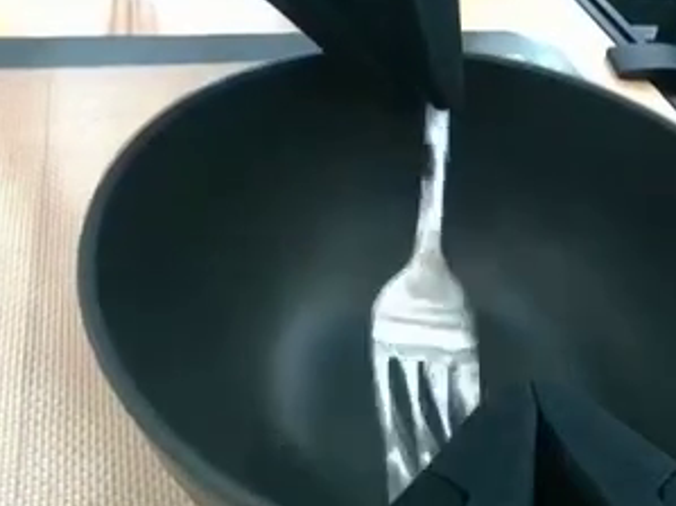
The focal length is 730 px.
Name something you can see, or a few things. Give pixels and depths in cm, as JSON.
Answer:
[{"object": "silver fork", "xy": [423, 326], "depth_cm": 20.1}]

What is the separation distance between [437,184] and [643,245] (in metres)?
0.061

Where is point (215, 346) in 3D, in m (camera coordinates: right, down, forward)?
(-0.029, 0.023, 0.184)

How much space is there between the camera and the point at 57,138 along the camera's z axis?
29.6 cm

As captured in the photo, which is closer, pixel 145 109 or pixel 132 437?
pixel 132 437

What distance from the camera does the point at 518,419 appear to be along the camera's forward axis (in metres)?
0.085

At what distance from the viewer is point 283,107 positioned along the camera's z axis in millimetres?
201

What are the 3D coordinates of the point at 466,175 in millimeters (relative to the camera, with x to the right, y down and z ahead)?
(38, -23, 213)

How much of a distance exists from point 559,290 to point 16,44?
26.2cm

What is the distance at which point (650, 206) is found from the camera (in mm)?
195

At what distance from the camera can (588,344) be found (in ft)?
0.651

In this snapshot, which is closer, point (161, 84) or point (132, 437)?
point (132, 437)

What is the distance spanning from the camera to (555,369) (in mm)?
199

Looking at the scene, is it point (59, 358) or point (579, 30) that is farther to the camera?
point (579, 30)

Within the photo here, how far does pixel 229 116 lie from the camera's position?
19.2 cm

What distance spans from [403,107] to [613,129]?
5.9cm

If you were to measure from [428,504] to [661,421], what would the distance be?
131mm

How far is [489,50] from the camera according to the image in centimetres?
37.2
